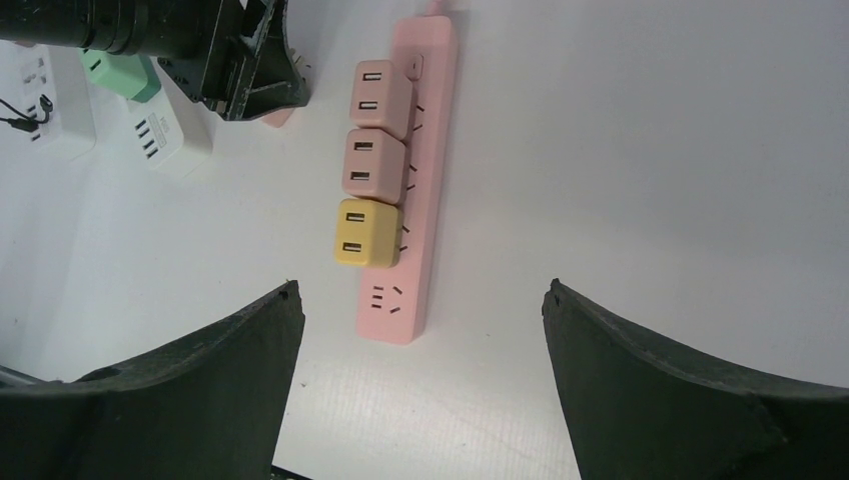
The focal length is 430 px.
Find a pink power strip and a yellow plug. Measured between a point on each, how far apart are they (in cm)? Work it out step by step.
Pink power strip: pixel (393, 289), depth ≈ 29.4 cm
Yellow plug: pixel (369, 225), depth ≈ 25.3 cm
Difference across the image ≈ 4.4 cm
Depth difference = 29.4 - 25.3 = 4.1 cm
Distance = sqrt(difference across the image^2 + depth difference^2) = sqrt(4.4^2 + 4.1^2) = 6.0 cm
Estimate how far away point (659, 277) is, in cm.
26.9
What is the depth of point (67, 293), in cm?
43.2
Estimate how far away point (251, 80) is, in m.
0.276
